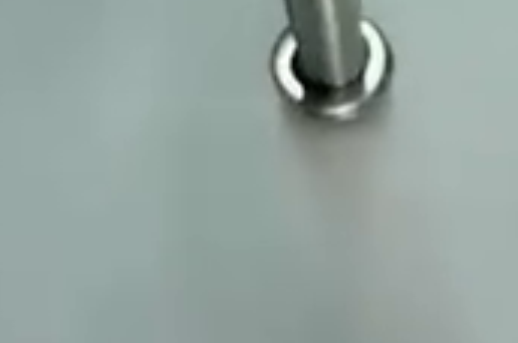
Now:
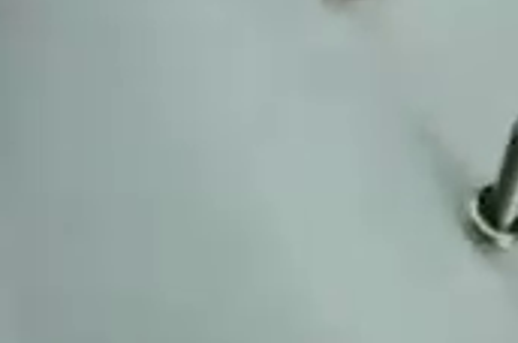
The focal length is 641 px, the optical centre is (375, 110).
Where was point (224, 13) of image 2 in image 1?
[167, 107]
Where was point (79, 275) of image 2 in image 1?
out of view
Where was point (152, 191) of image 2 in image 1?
[35, 331]
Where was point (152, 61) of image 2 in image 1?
[72, 155]
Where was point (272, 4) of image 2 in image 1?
[227, 110]
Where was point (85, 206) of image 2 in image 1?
out of view
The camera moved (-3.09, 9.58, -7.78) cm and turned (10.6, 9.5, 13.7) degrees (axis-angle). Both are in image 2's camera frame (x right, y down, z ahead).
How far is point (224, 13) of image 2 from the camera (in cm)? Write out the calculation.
Match in image 1: (167, 107)
Lens distortion: too large to triangulate
Estimated depth ≈ 26.3 cm
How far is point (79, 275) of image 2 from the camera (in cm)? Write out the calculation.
Match in image 1: out of view, so can't triangulate
Estimated depth ≈ 19.4 cm
